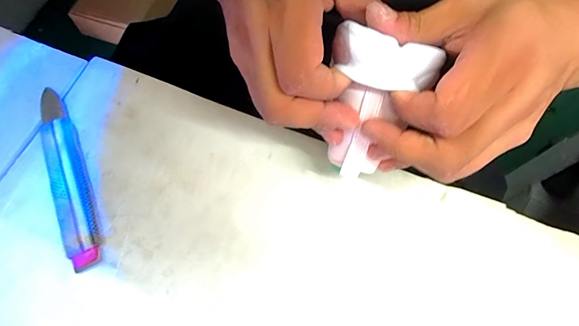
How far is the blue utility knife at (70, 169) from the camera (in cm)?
28.0
